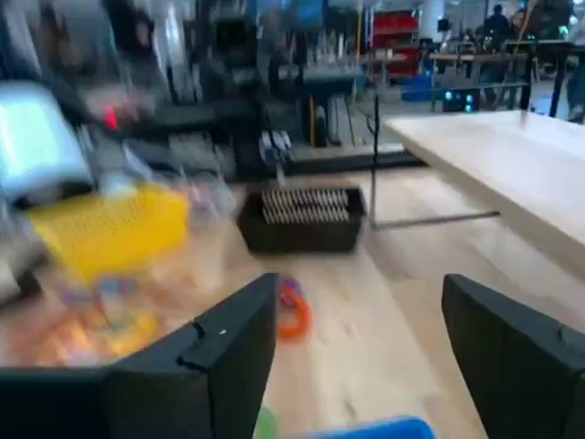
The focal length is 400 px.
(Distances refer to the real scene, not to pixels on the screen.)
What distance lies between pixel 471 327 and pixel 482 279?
1.213ft

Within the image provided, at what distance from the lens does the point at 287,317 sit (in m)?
0.379

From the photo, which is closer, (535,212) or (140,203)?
(535,212)

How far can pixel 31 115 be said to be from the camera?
596 mm

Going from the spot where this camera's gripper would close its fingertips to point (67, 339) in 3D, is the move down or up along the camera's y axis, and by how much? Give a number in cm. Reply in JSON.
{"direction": "down", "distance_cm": 8.6}

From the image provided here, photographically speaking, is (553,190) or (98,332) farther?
(98,332)

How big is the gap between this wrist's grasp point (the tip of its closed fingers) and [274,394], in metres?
0.222

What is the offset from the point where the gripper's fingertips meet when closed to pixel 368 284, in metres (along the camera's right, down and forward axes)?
(0.063, 0.051, 0.311)

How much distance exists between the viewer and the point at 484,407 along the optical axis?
8.0 cm

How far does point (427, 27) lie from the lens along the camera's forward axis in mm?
3813

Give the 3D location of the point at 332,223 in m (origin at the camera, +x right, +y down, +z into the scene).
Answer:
(0.047, 0.005, 0.453)

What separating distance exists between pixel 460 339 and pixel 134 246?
455mm

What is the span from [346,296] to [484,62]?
13.460 feet

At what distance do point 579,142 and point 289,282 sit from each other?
32.0 centimetres

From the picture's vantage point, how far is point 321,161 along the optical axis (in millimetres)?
807

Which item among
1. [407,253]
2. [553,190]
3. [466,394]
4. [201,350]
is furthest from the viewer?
[407,253]

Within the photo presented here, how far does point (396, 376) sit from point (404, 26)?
4.209 m

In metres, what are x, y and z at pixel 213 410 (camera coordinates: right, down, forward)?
(-0.012, 0.030, 0.063)

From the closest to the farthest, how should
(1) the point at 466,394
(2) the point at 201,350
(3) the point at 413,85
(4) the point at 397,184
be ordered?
1. (2) the point at 201,350
2. (1) the point at 466,394
3. (4) the point at 397,184
4. (3) the point at 413,85

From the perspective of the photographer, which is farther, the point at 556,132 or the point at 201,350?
the point at 556,132

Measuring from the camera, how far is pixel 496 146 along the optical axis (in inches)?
13.89

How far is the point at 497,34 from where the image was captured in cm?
356.8

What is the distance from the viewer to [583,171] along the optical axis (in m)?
0.277

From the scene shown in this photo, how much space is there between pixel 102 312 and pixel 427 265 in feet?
1.128

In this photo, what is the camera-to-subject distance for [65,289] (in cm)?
45.2

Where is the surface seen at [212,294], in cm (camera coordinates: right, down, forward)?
(-8.3, 7.9, 42.3)

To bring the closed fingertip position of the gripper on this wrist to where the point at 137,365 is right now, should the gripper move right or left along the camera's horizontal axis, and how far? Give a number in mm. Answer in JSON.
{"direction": "left", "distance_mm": 42}
